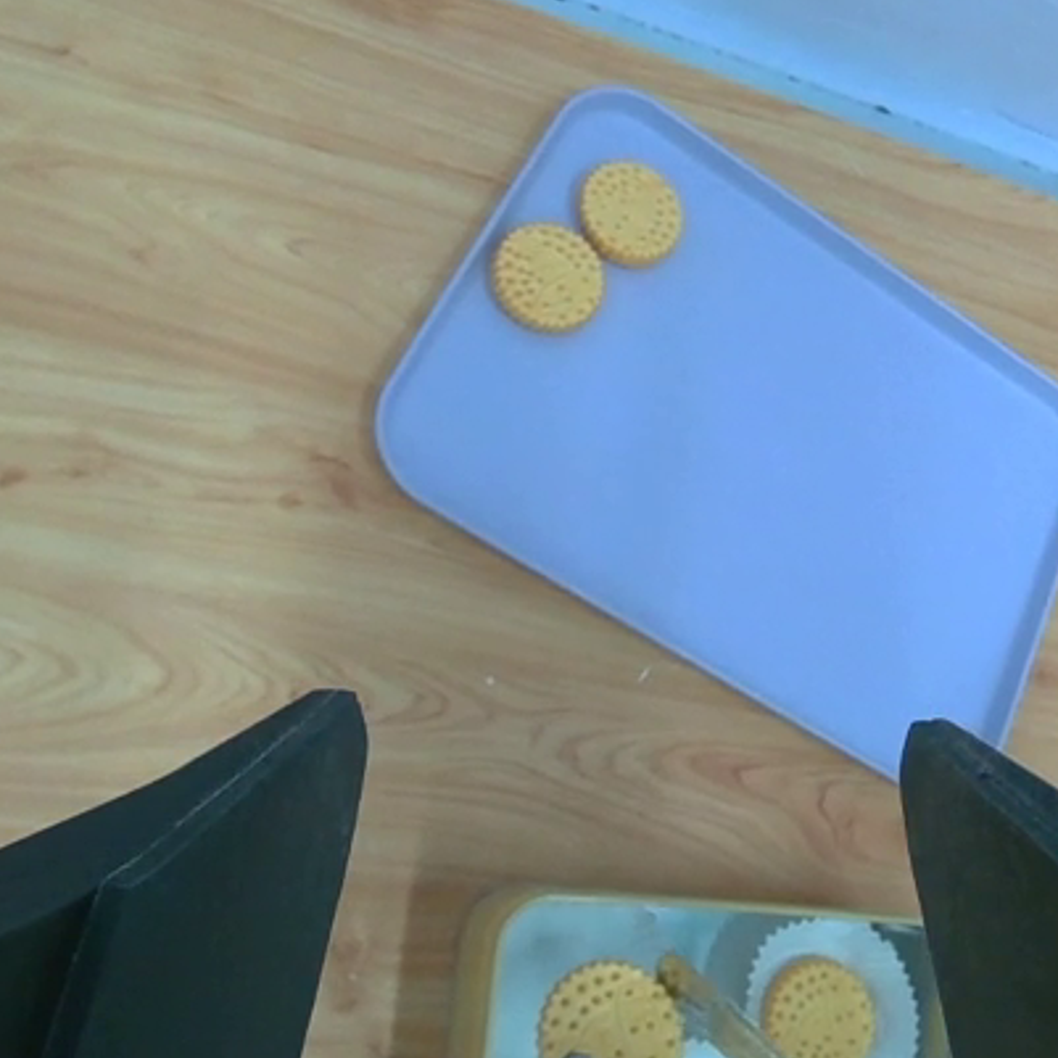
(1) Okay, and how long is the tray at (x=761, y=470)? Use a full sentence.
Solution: The longest side of the tray at (x=761, y=470) is approximately 31.4 cm.
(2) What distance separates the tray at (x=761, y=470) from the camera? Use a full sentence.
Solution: In camera coordinates, the tray at (x=761, y=470) has a depth of 50.6 cm.
